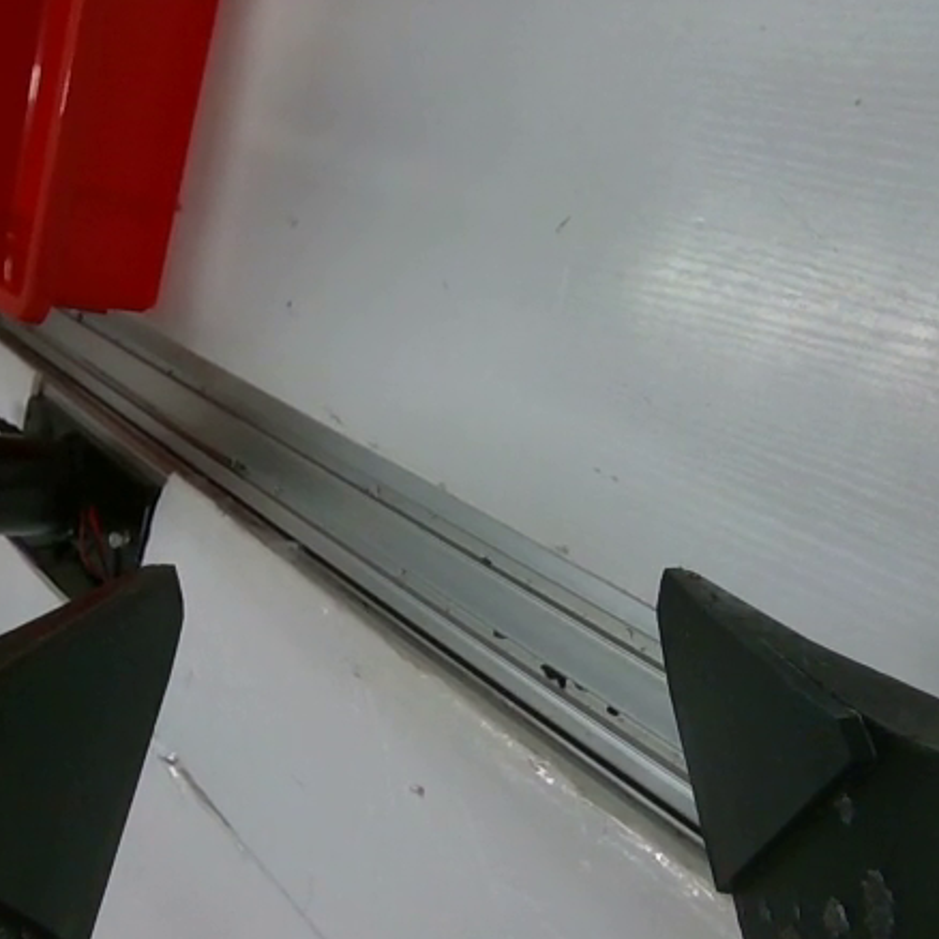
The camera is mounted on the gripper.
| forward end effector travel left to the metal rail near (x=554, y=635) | 3 in |
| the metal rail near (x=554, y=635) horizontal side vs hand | right |
